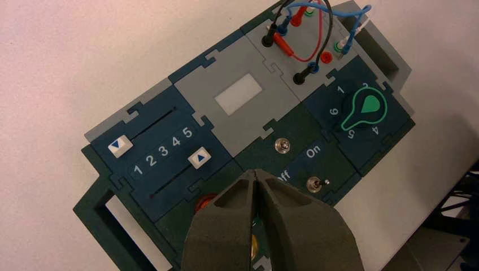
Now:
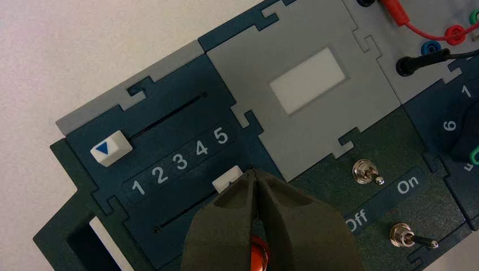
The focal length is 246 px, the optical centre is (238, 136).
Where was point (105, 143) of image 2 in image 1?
[116, 141]
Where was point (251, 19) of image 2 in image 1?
[199, 62]
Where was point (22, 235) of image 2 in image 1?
[51, 232]
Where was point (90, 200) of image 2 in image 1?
[107, 181]
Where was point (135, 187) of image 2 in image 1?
[136, 169]
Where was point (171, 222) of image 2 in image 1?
[161, 190]
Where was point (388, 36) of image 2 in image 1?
[285, 62]
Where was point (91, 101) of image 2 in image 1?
[105, 120]
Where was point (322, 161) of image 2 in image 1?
[254, 142]
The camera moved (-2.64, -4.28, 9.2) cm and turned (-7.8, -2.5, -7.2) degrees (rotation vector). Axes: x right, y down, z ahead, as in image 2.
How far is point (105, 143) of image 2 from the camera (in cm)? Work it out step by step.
Same point in image 1: (116, 141)
Lens distortion: small
Corrected for the turn = (116, 141) rotated by (7.8, 2.5, 7.2) degrees = (130, 93)
Shift in y = 93 - 143 = -50 px
Pixels from centre = 93 - 136 = -43 px
Depth = (focal length × move down - pixels from centre × move ahead) / shift = (246 × (-4.28) - (-43) × 9.2) / (-50) = (-1052.88 - (-395.6)) / (-50) = -657.28 / (-50) = 13.1 cm
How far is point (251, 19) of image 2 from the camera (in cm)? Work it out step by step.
Same point in image 1: (199, 62)
Lens distortion: small
Corrected for the turn = (199, 62) rotated by (7.8, 2.5, 7.2) degrees = (220, 20)
Shift in x = 220 - 251 = -31 px
Pixels from centre = 220 - 238 = -18 px
Depth = (focal length × move right - pixels from centre × move ahead) / shift = (246 × (-2.64) - (-18) × 9.2) / (-31) = (-649.44 - (-165.6)) / (-31) = -483.84 / (-31) = 15.6 cm
